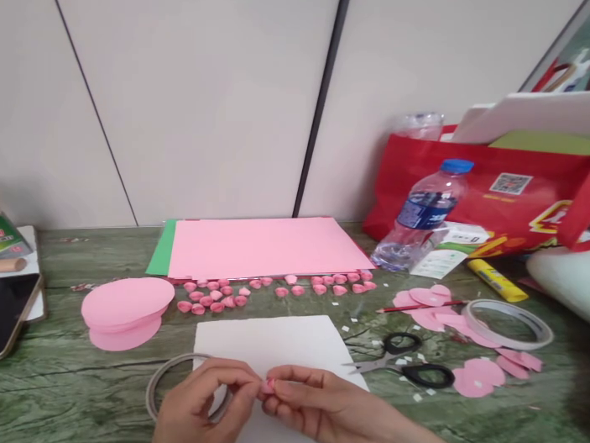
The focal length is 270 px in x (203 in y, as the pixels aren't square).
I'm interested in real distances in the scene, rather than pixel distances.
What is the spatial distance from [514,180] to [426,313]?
0.271 metres

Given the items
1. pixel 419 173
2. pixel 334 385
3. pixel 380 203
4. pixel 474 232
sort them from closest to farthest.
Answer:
pixel 334 385
pixel 474 232
pixel 419 173
pixel 380 203

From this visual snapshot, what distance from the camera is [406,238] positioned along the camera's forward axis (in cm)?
45.8

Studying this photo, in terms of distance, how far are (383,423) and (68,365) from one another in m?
0.319

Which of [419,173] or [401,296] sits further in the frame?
[419,173]

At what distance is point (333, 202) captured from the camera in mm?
626

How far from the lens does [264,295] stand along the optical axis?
38.2 centimetres

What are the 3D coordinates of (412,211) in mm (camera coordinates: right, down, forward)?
(153, -14, 412)

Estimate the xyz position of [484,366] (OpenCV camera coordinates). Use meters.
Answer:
(0.214, 0.223, 0.331)

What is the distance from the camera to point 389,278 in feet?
1.560

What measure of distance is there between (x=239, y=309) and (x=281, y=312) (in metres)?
0.059

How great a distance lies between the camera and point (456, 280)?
498mm

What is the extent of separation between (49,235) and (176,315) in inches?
14.43

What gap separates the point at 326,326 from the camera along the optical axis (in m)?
0.342

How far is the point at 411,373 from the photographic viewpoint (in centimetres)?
29.4

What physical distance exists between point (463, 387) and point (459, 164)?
1.105ft

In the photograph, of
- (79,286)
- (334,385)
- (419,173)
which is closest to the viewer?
(334,385)

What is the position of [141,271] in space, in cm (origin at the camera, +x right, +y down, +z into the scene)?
(-25.1, 10.7, 38.8)

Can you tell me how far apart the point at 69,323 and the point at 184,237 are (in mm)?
271

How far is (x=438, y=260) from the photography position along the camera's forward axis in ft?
1.516

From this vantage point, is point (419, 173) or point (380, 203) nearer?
point (419, 173)

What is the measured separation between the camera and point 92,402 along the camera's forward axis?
19.9cm
